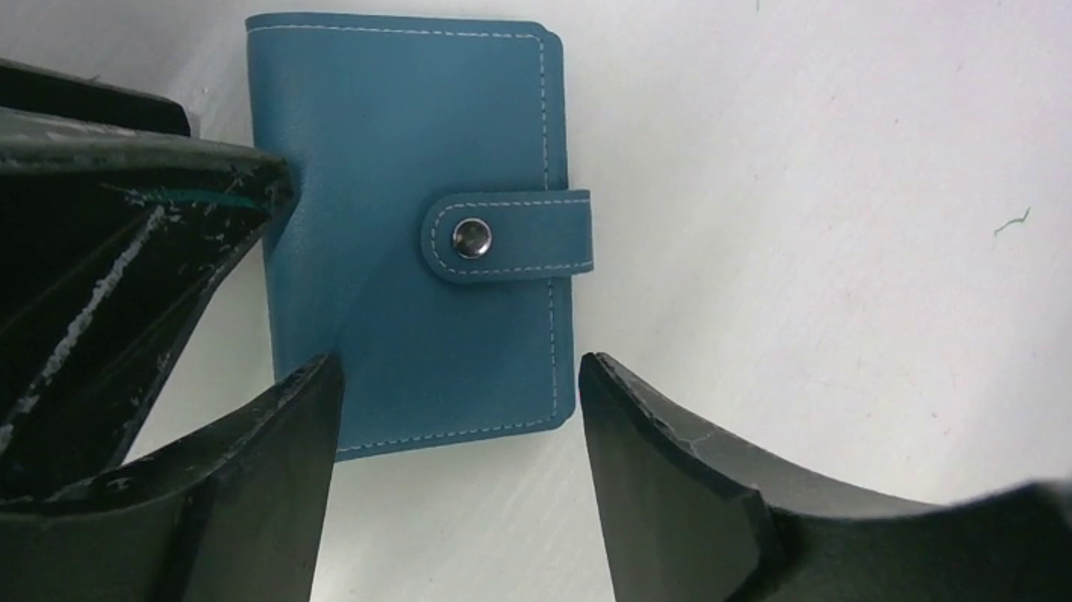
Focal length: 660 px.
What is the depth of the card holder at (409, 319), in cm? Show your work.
True size ≈ 10.3 cm
Opposite edges: (408, 17), (445, 443)
Size in the image = √((445 − 408)² + (443 − 17)²) = 428 px
Distance = focal length × true size ÷ size in the image = 660 × 10.3 ÷ 428 = 15.9 cm
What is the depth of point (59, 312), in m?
0.097
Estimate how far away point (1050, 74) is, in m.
0.221
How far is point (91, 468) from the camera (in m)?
0.105
